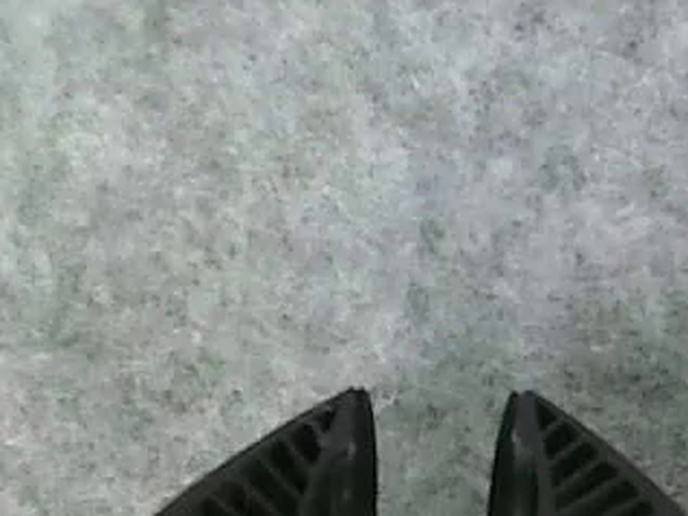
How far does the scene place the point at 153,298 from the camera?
143mm

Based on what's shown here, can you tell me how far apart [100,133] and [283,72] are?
28mm

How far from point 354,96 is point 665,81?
0.045 m

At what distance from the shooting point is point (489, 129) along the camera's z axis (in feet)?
0.460

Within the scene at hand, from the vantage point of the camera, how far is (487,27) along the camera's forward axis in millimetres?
141

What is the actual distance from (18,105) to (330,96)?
4.5cm

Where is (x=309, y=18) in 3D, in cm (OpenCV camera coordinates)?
(-0.5, -3.5, 14.5)

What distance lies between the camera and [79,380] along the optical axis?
143mm

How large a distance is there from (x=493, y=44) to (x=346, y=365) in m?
0.051

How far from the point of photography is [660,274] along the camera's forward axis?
0.135 metres

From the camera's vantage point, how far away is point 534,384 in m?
0.137

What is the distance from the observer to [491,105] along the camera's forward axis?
140 millimetres

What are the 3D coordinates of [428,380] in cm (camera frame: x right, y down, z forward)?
(1.2, 1.7, 13.8)

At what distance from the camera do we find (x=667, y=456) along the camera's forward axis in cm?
13.4

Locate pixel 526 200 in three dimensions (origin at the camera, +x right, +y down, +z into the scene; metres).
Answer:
(0.026, -0.008, 0.139)

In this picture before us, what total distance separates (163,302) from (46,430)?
2.4 cm

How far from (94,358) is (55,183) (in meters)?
0.026

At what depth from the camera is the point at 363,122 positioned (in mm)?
142
